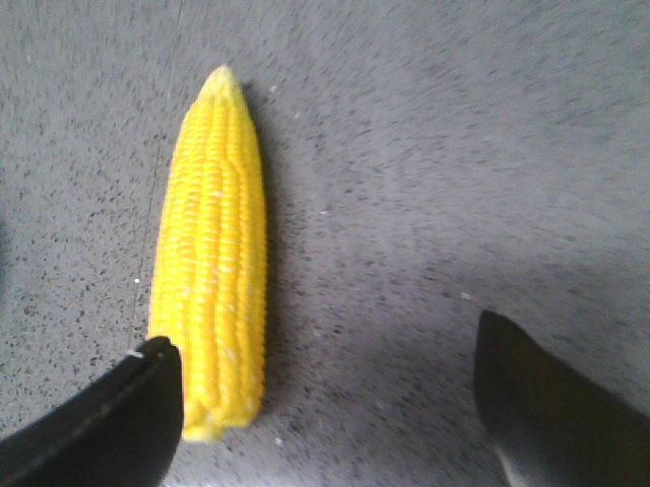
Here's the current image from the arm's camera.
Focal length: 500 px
In the depth comparison of the point at (547, 301) and the point at (40, 101), the closer one is the point at (547, 301).
From the point at (188, 207) to the point at (144, 336) it is 7.5 centimeters.
Along the camera's viewing axis, the point at (320, 334) is 24.1 centimeters out.
In camera coordinates, the point at (247, 426) has a depth of 22.9 centimeters.
In camera coordinates, the point at (188, 207) has a depth of 21.8 centimeters.
The point at (144, 336) has a depth from the camera of 24.8 centimeters.
